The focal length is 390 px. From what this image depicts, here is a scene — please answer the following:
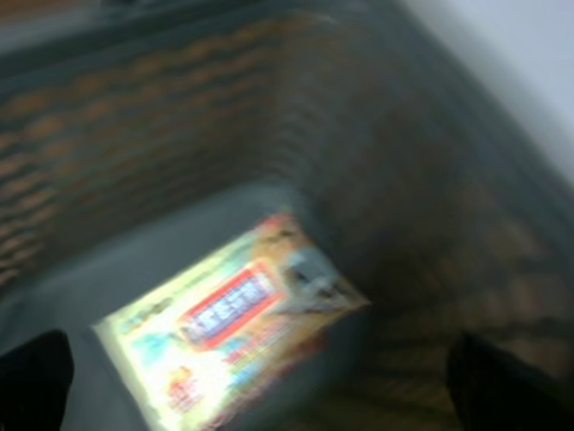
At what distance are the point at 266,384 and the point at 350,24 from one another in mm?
291

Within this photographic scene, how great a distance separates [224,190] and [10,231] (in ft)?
0.63

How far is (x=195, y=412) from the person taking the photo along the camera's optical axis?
0.32 metres

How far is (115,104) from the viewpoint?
234mm

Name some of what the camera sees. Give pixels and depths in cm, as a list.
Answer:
- packet [229, 314]: 35.5 cm
- basket [50, 143]: 22.9 cm

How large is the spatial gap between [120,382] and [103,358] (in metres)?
0.03

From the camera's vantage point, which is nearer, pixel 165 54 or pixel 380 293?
pixel 165 54

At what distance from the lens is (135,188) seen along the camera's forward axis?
1.030 ft

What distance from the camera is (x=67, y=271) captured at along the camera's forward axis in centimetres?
35.5

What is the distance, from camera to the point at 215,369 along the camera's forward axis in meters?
0.34

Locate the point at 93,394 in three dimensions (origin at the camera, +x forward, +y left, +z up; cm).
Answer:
(33.3, 17.3, -16.0)

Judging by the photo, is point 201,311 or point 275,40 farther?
point 201,311

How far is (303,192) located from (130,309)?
21.4 centimetres

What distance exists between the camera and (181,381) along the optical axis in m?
0.33

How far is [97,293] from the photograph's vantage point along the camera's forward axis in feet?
1.19

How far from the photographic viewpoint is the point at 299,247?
38.8 centimetres

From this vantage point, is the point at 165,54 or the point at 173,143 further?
the point at 173,143

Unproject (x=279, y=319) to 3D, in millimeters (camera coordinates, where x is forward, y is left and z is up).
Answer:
(353, 8, -94)
